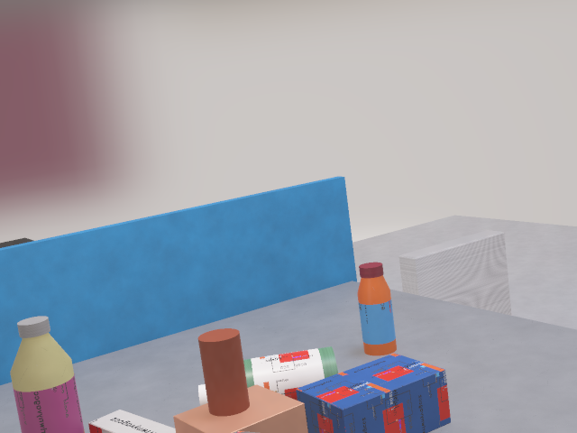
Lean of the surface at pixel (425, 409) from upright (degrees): 0
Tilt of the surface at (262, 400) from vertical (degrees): 90
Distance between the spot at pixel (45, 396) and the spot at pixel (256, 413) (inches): 8.7
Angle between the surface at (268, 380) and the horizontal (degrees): 55
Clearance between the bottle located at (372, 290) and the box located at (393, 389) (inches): 6.2
